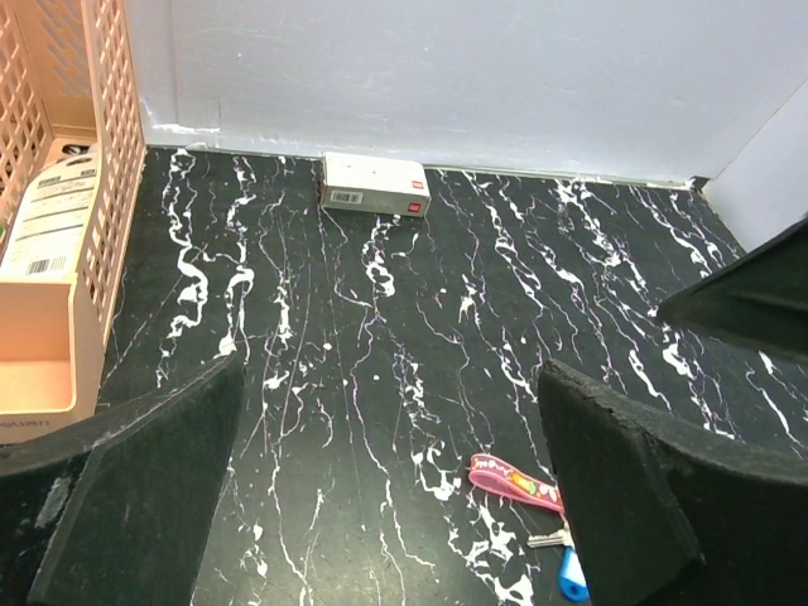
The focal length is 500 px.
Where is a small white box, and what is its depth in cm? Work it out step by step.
Position in the image: (366, 183)
Edge pixels: (323, 179), (428, 190)
Size in pixels = sqrt((428 - 323)^2 + (190 - 179)^2) = 106 px
Actual size: about 11.0 cm
Depth = focal length * actual size / size in pixels = 500 * 11.0 / 106 = 51.9 cm
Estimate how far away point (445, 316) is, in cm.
47.1
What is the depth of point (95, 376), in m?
0.339
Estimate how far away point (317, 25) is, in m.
0.493
